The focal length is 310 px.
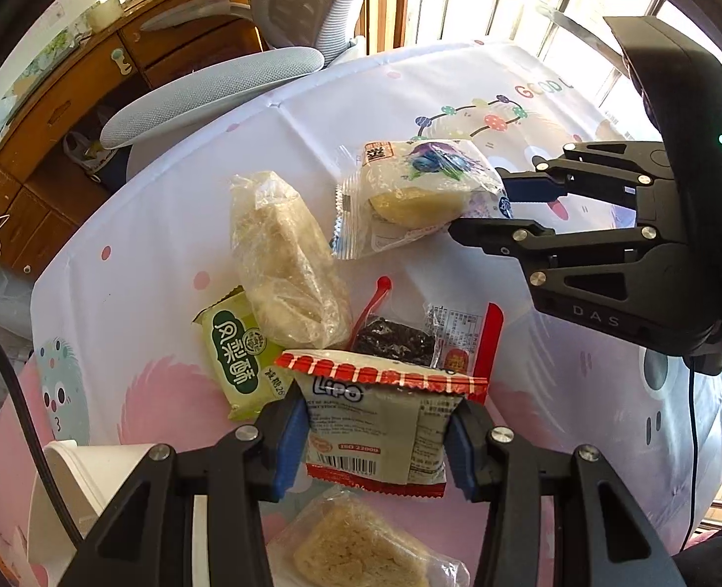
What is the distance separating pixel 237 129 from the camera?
0.213 metres

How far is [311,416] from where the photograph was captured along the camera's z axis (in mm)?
103

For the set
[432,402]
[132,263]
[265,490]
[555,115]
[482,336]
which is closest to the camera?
[265,490]

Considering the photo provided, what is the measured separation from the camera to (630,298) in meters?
0.076

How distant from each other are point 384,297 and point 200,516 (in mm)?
160

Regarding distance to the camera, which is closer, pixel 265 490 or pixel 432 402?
pixel 265 490

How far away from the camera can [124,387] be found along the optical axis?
0.158 metres

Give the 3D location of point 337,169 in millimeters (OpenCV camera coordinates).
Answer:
(-16, -85, 196)

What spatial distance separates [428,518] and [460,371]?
0.290ft

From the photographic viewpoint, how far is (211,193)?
7.69 inches

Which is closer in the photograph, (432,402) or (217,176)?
(432,402)

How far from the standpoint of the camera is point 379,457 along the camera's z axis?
10.1cm

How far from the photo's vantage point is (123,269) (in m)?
0.182

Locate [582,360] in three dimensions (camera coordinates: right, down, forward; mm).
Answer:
(142, 42, 154)

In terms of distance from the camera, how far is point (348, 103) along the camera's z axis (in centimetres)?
21.6

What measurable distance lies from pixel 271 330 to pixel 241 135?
7.07 inches

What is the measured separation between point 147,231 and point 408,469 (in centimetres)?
23.4

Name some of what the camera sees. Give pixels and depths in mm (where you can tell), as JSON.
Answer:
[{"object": "printed tablecloth", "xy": [174, 241], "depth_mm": 186}, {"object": "clear-wrapped rice cake", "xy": [362, 559]}, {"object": "red-edged Lipo packet", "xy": [377, 424], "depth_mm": 95}, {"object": "clear red-trimmed wrapper", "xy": [397, 335]}]
